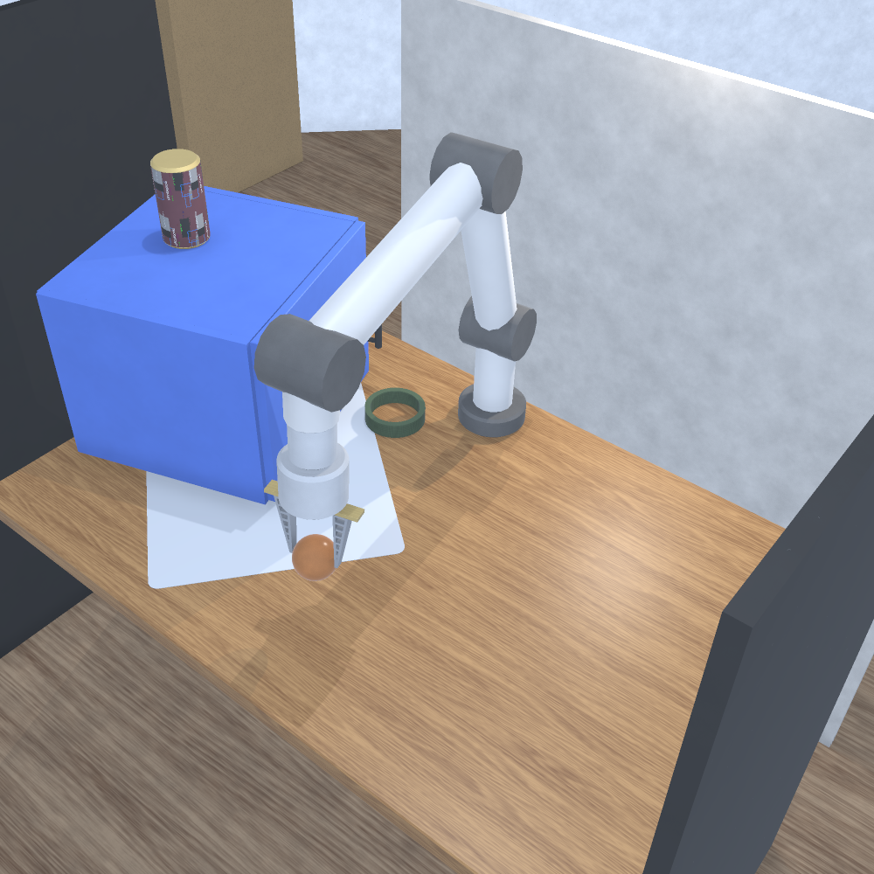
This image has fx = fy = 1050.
**Longest side of the can — how long? Answer in a sentence.**
In the real world, the longest dimension of the can is about 0.13 m.

**How wide do my fingers need to spread to hold the roll of tape? Answer in a sentence.**
To grasp the roll of tape, the gripper must open about 0.09 m.

**To grasp the ball, what opening width is needed? Answer in a sentence.**
To grasp the ball, the gripper must open about 0.05 m.

